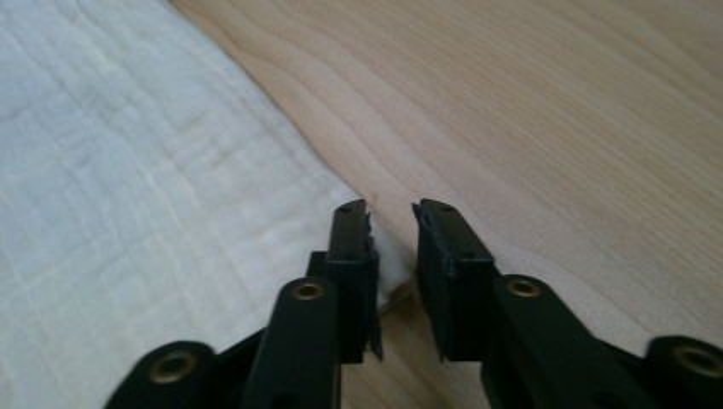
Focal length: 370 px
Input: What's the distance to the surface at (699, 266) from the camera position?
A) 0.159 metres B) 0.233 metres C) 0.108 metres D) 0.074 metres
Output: C) 0.108 metres
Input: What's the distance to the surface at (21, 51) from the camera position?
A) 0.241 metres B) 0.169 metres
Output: B) 0.169 metres
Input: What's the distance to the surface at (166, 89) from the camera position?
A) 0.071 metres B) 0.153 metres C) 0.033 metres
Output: B) 0.153 metres
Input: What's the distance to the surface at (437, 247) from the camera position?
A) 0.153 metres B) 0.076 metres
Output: B) 0.076 metres
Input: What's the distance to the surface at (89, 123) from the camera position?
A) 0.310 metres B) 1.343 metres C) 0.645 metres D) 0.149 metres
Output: D) 0.149 metres
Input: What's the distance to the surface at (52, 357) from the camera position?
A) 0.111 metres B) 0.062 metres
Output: A) 0.111 metres
